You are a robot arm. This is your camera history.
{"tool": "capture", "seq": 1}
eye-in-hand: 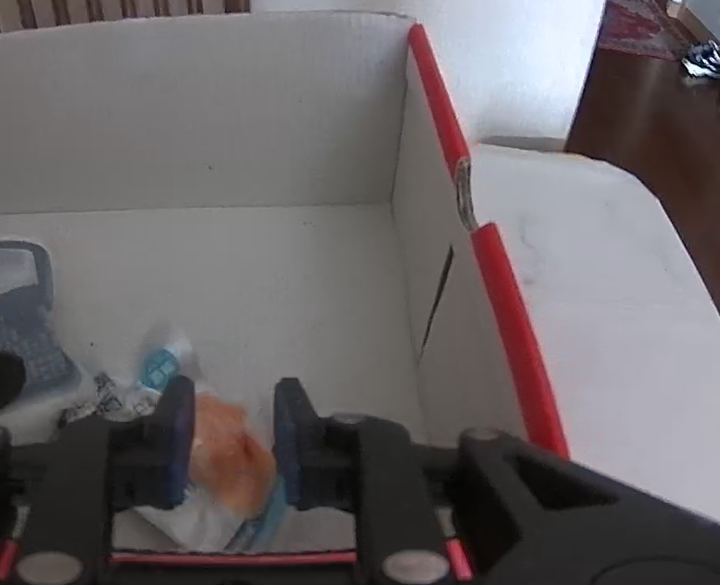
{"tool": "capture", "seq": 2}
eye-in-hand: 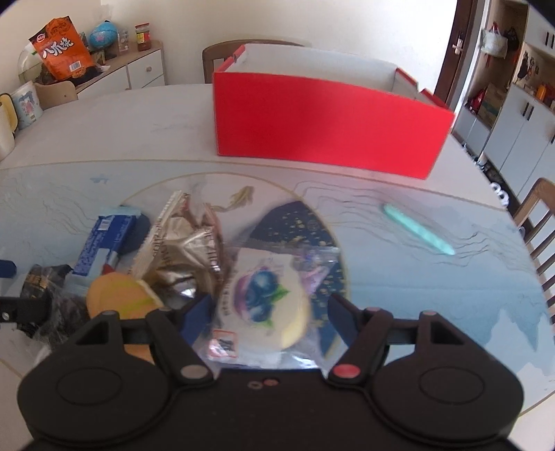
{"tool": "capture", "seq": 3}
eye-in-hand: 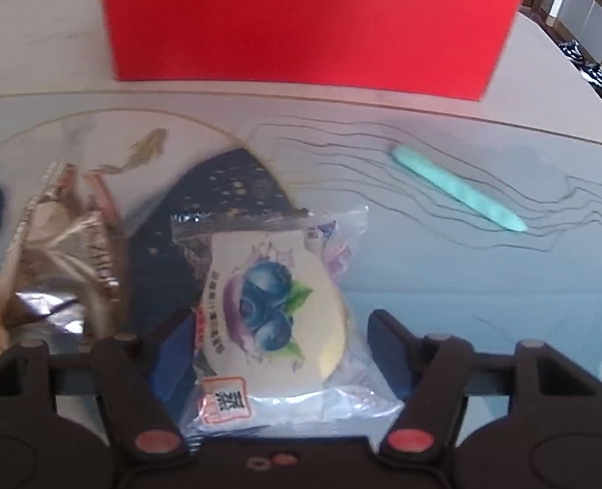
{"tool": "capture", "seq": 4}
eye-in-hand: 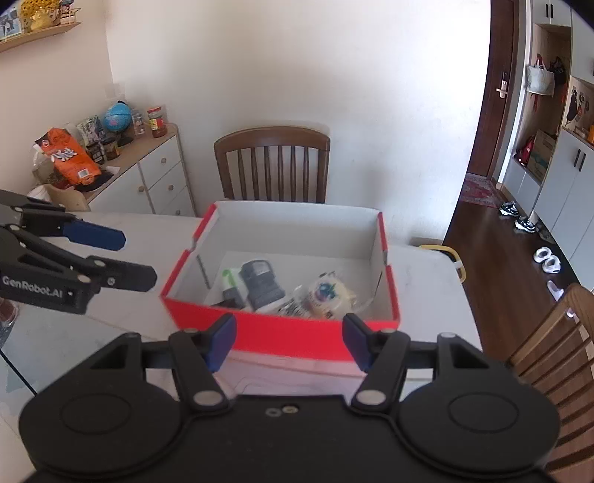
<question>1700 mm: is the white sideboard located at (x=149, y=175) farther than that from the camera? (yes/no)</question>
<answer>No</answer>
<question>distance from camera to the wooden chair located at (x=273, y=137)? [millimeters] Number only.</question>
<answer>1009</answer>
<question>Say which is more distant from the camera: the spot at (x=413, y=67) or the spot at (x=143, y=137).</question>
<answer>spot at (x=143, y=137)</answer>
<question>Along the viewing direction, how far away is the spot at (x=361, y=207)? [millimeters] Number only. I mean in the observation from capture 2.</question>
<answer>260</answer>
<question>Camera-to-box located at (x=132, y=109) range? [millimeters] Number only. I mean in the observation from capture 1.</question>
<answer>265</answer>
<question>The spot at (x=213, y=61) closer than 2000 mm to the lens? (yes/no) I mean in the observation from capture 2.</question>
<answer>Yes</answer>
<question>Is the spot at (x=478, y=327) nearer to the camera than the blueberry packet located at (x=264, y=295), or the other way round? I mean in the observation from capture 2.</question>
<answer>blueberry packet located at (x=264, y=295)</answer>
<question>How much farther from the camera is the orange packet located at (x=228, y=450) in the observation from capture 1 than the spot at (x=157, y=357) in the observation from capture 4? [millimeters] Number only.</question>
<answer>136</answer>
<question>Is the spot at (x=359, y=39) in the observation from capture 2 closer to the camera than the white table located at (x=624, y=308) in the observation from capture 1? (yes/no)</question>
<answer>No</answer>
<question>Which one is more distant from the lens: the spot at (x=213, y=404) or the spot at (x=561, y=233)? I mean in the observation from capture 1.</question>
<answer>spot at (x=561, y=233)</answer>
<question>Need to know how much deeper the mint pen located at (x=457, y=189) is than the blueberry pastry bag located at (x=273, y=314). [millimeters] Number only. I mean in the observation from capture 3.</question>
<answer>111</answer>
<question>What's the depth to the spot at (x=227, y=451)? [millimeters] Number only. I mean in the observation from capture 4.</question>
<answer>40</answer>
